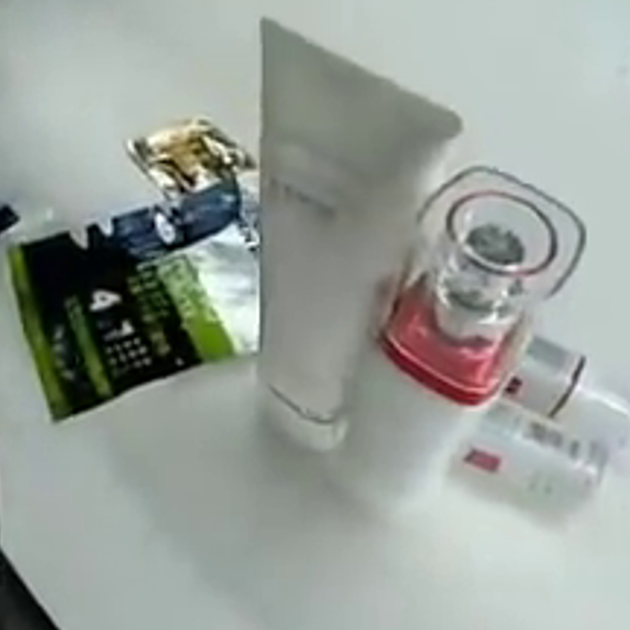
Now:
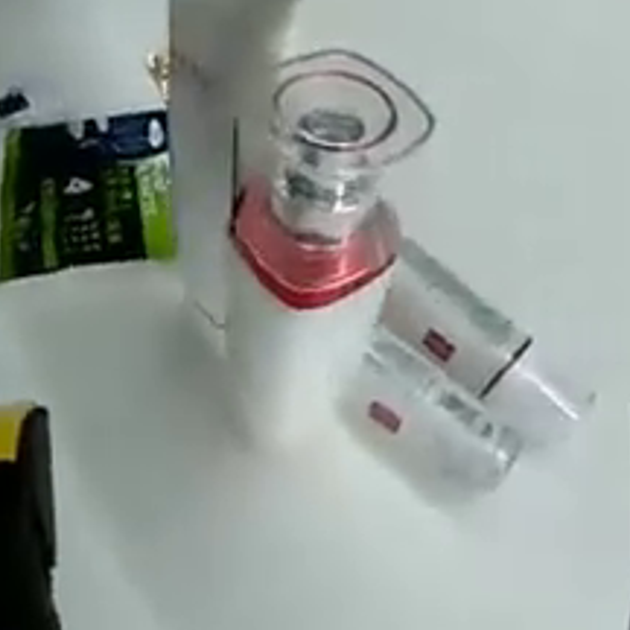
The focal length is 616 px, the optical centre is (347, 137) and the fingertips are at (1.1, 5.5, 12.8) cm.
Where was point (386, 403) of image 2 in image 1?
[484, 449]
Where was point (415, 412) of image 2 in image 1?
[511, 451]
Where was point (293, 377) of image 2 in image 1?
[432, 456]
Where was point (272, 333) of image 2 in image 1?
[418, 425]
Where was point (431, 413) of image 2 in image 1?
[524, 448]
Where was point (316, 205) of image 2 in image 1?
[479, 315]
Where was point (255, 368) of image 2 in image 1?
[381, 455]
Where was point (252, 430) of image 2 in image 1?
[374, 507]
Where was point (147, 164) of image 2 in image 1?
[168, 263]
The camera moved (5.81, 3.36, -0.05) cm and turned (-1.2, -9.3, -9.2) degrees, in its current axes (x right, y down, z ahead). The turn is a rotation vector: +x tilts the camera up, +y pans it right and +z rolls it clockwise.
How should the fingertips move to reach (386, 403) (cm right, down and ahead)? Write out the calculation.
In image 1: (484, 449)
Lens distortion: significant, but it mostly cancels in the depth
Without the rotation = (484, 449) rotated by (1.2, 9.3, 9.2) degrees = (537, 473)
Shift in x = 537 - 386 = 151 px
Pixels from centre = 537 - 347 = 190 px
Depth = (focal length * move right - pixels from centre * move ahead) / shift = (616 * 5.81 - 190 * (-0.05)) / 151 = (3578.96 - (-9.5)) / 151 = 3588.46 / 151 = 23.8 cm
Right of the camera: about 1.6 cm
Down from the camera: about 11.1 cm
From the fingertips = (right, down, depth) - fingertips = (1.6, 11.1, 23.8) - (1.1, 5.5, 12.8) = (0.5, 5.6, 11.0) cm
Between the fingers? no
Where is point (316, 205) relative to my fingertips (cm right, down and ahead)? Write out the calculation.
In image 1: (479, 315)
Lens distortion: small
Without the rotation = (479, 315) rotated by (1.2, 9.3, 9.2) degrees = (556, 337)
Shift in x = 556 - 316 = 240 px
Pixels from centre = 556 - 347 = 209 px
Depth = (focal length * move right - pixels from centre * move ahead) / shift = (616 * 5.81 - 209 * (-0.05)) / 240 = (3578.96 - (-10.45)) / 240 = 3589.41 / 240 = 15.0 cm
Right of the camera = (x - centre x) * depth / focal length = (316 - 347) * 15.0 / 616 = -0.8 cm
Down from the camera = (y - centre y) * depth / focal length = (205 - 137) * 15.0 / 616 = 1.7 cm
From the fingertips = (right, down, depth) - fingertips = (-0.8, 1.7, 15.0) - (1.1, 5.5, 12.8) = (-1.9, -3.8, 2.2) cm
Between the fingers? no
